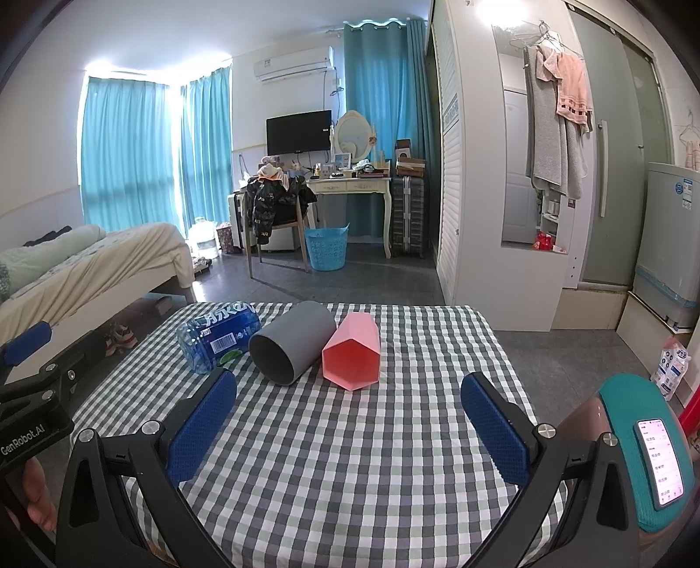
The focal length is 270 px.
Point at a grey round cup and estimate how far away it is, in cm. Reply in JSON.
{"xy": [288, 346], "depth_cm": 29.2}
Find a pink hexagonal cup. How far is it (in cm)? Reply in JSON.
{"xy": [351, 355], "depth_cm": 28.4}
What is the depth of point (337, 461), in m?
0.209
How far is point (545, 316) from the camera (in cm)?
115.4
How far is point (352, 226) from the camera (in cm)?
273.0
